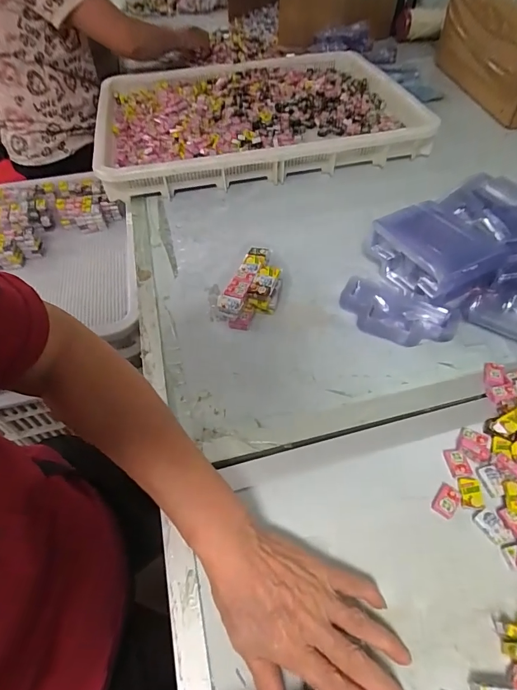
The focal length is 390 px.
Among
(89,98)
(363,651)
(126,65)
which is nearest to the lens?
(363,651)

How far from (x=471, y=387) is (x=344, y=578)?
0.815 ft

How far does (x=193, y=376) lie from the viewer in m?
0.460

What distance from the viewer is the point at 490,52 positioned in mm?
864

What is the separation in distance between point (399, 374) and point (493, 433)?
0.354ft

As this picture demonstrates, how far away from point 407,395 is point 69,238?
71.8 cm

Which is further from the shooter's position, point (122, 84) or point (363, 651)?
point (122, 84)

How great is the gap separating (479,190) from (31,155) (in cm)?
100.9

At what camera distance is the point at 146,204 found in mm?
709

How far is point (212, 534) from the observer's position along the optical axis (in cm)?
29.5

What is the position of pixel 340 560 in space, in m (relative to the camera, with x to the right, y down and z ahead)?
(0.069, 0.181, 0.331)

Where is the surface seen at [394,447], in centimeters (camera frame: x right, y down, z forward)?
(13.5, 10.2, 39.1)

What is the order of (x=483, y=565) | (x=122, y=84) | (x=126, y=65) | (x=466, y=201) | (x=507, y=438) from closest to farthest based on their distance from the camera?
(x=483, y=565)
(x=507, y=438)
(x=466, y=201)
(x=122, y=84)
(x=126, y=65)

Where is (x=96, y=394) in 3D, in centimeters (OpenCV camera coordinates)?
(-12.9, 3.9, 31.3)

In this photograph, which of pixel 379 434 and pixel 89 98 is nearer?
pixel 379 434

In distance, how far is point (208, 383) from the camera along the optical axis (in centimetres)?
45.2

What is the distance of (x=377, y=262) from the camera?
0.548m

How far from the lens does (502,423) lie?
39.0 centimetres

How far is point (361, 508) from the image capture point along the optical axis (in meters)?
0.354

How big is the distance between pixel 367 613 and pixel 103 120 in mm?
935

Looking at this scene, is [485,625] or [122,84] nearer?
[485,625]

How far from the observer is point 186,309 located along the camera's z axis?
0.530 meters

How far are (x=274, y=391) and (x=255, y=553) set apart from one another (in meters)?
0.181
